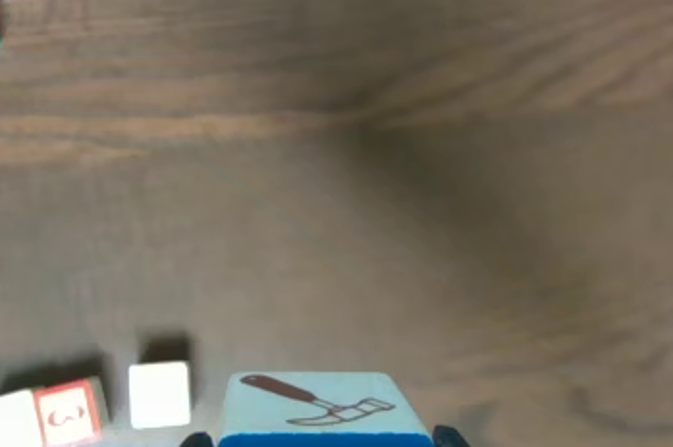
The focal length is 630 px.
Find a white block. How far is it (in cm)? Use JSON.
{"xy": [157, 380], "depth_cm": 33.3}
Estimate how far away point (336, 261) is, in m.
0.38
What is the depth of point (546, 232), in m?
0.40
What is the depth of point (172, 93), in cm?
38.6
